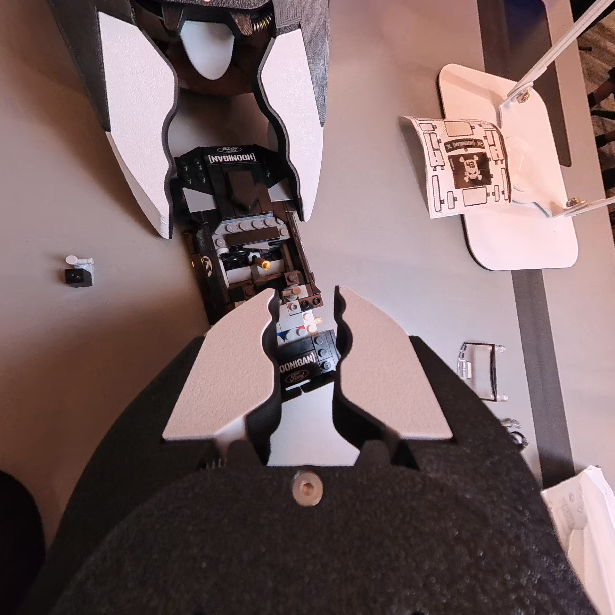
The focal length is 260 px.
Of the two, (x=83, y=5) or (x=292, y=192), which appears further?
(x=292, y=192)

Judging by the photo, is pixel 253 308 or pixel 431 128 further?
pixel 431 128

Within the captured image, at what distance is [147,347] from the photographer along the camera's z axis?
15.5 cm

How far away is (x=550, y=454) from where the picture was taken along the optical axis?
0.247 metres

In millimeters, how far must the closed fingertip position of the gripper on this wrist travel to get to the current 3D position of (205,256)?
64

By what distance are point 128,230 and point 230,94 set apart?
4.48 inches

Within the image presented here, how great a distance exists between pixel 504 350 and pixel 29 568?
13.02 inches

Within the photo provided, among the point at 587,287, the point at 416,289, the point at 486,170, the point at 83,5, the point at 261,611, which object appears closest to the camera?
the point at 261,611

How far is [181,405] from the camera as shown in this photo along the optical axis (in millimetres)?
69

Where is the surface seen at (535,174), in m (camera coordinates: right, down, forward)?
(0.252, -0.148, 0.286)

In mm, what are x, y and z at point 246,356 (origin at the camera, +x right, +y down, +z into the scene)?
(-20, 16, 85)

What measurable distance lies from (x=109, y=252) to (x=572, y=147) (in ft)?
1.731

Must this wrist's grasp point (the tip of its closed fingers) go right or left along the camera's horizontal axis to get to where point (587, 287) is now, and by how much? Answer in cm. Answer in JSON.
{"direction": "right", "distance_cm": 32.9}

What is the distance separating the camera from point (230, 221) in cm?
15.5

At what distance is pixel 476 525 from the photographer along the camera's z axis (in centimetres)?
4.5

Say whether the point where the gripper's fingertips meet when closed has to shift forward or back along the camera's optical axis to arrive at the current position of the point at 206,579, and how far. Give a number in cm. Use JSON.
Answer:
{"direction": "back", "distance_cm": 10.5}

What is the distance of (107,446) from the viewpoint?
2.36 inches

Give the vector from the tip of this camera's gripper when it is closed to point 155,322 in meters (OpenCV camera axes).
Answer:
(-0.093, 0.017, 0.014)

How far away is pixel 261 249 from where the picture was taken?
0.162 metres

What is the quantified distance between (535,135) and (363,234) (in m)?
0.276

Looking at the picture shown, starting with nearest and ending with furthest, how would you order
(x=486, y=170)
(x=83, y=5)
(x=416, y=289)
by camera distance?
(x=83, y=5) → (x=416, y=289) → (x=486, y=170)

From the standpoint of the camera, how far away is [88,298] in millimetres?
149

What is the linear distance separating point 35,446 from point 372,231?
0.254 metres

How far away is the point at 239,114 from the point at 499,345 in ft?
0.942

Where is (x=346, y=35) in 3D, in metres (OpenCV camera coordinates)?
(0.036, -0.253, 0.240)

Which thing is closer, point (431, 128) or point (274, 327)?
point (274, 327)

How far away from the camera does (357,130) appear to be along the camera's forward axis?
0.751ft
